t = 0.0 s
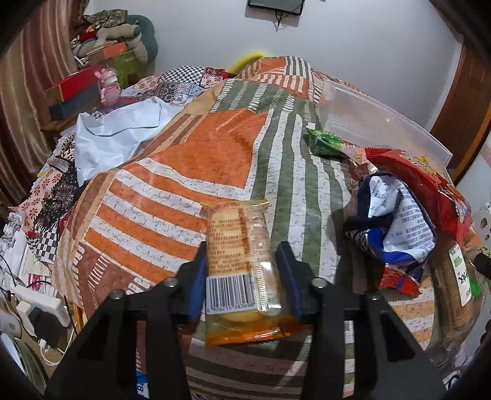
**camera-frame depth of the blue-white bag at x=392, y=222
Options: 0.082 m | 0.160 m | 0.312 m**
0.082 m

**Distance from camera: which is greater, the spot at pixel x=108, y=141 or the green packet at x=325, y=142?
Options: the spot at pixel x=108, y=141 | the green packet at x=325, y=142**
the spot at pixel x=108, y=141

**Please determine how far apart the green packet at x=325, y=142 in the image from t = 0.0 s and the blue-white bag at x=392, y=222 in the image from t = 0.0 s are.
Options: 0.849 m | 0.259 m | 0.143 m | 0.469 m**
0.143 m

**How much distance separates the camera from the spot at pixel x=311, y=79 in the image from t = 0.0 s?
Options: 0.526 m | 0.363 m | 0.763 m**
0.526 m

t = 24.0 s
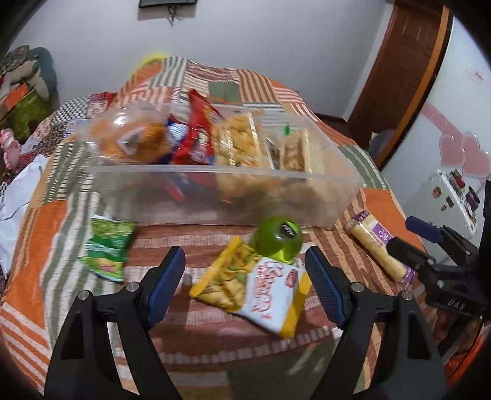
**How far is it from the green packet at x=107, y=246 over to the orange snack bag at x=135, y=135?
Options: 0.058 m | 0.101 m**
0.101 m

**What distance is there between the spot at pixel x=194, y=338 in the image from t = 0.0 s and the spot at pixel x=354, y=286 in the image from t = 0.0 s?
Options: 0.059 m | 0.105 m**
0.105 m

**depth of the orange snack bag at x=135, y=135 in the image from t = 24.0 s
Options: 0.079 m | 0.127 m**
0.127 m

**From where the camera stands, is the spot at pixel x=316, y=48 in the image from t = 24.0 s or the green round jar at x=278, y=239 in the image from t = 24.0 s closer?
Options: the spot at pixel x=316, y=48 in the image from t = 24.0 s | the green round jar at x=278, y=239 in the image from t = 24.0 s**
the green round jar at x=278, y=239 in the image from t = 24.0 s

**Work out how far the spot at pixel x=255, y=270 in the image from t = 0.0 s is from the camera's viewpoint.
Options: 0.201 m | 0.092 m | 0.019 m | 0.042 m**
0.092 m

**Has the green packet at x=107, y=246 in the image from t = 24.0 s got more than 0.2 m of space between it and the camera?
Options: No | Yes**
No

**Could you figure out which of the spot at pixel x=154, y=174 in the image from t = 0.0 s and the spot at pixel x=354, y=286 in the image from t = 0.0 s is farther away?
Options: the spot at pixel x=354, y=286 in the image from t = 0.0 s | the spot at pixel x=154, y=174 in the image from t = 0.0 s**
the spot at pixel x=154, y=174 in the image from t = 0.0 s

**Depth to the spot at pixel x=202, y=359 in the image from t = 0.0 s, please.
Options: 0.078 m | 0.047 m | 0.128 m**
0.078 m

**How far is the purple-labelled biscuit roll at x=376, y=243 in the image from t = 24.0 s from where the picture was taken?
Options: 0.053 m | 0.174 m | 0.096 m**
0.174 m

